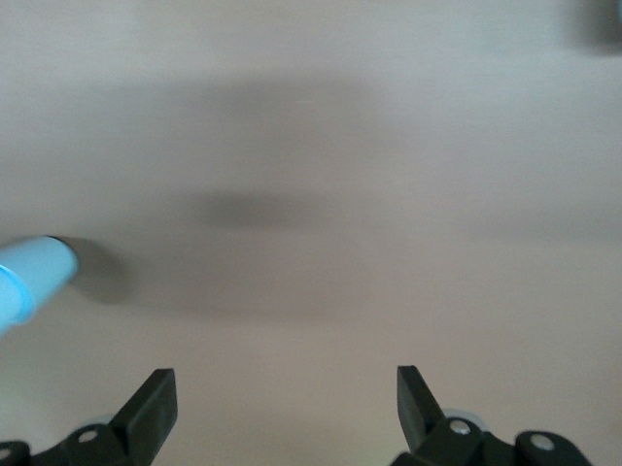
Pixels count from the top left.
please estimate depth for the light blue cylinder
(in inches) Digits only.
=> 15.1
